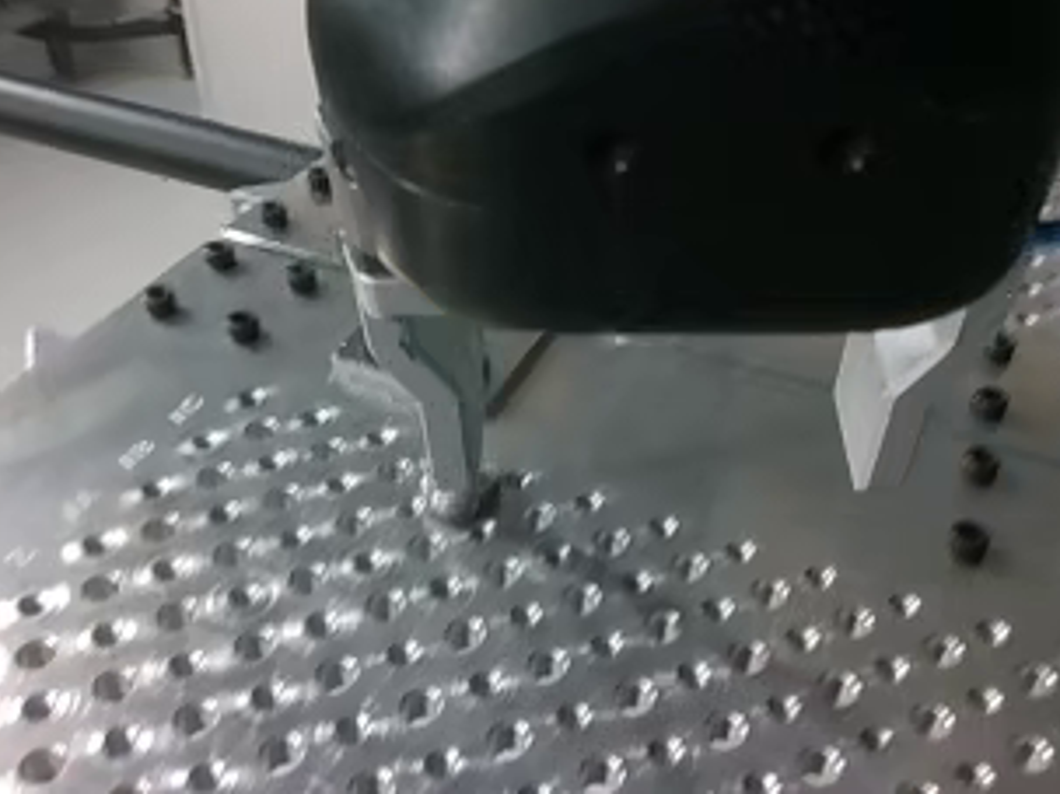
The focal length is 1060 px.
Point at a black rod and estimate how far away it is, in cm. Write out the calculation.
Position in the image: (183, 148)
Edges: (62, 147), (76, 92)
Apparent span = √((76 − 62)² + (147 − 92)²) = 57 px
Physical span ≈ 2.6 cm
Depth = focal length × physical span ÷ apparent span = 1060 × 2.6 ÷ 57 = 48.4 cm
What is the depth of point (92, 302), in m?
1.57
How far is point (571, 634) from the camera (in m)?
0.24
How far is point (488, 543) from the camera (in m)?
0.26
